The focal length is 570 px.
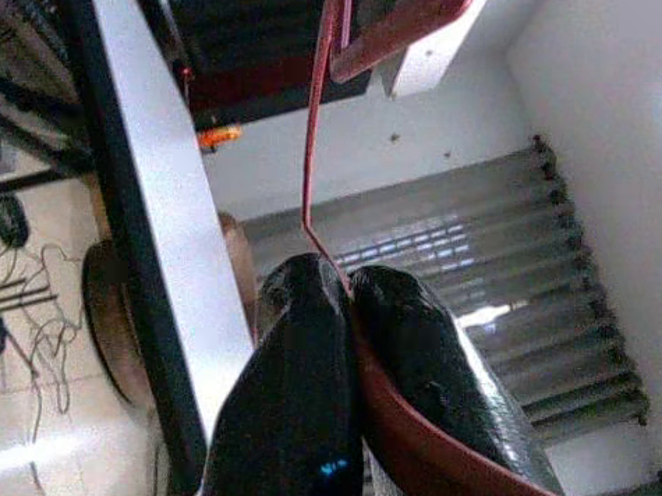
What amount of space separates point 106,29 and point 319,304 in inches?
19.79

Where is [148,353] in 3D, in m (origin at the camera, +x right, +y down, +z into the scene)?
(-0.145, 0.084, 0.446)

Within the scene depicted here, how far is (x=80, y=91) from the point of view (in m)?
0.473

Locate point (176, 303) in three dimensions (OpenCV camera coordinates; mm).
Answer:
(-128, 46, 466)

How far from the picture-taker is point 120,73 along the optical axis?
0.503 meters

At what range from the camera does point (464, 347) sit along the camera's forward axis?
71 mm

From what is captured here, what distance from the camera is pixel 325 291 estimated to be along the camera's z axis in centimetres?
7.9

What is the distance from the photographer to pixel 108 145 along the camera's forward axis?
458 millimetres

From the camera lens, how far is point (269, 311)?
0.078m

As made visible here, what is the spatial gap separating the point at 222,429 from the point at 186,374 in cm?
39.4

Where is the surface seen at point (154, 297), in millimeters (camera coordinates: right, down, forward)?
(-141, 40, 445)

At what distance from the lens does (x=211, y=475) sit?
61 millimetres

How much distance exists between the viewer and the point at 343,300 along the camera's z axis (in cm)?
8.1

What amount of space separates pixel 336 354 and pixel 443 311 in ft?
0.061

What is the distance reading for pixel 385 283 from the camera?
3.22 inches
